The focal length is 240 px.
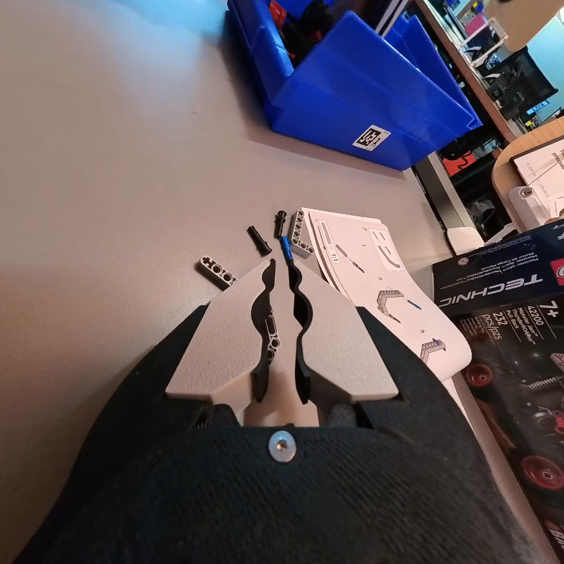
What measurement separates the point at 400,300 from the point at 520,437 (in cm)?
19.3

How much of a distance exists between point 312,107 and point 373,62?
0.062m

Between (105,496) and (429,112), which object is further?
(429,112)

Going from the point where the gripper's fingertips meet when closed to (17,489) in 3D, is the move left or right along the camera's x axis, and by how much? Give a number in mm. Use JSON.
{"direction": "left", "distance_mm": 97}

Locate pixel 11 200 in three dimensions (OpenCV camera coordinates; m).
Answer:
(-0.132, -0.040, 0.116)

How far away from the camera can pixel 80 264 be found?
0.122 metres

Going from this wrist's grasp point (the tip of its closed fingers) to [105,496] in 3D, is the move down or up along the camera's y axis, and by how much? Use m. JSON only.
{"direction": "down", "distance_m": 0.053}

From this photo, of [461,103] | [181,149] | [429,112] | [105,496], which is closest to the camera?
[105,496]

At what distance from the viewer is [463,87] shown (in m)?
1.437

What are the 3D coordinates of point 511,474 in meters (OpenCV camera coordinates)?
(0.249, 0.209, 0.256)

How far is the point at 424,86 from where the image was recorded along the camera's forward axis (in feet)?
0.837

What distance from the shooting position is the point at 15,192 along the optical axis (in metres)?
0.118

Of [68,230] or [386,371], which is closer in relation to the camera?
[386,371]

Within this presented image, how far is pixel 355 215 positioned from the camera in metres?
0.278

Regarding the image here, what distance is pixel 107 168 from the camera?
14.6cm

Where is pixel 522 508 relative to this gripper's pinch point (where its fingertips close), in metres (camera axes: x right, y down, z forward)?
(0.249, 0.249, 0.092)

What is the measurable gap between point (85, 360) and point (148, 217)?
87 mm

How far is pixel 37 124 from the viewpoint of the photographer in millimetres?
134

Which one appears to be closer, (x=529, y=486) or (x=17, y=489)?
(x=17, y=489)

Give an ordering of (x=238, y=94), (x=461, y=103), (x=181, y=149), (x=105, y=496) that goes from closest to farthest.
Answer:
1. (x=105, y=496)
2. (x=181, y=149)
3. (x=238, y=94)
4. (x=461, y=103)

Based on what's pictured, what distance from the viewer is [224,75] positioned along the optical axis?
0.241m

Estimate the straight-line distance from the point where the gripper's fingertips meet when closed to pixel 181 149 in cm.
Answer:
11.9

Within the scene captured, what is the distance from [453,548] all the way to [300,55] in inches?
16.77

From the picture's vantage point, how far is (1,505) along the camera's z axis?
3.31 inches

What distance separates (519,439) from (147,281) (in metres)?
0.384

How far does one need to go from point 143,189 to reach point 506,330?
34.2 cm

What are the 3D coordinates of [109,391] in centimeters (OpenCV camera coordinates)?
(-8.0, 5.1, 11.0)
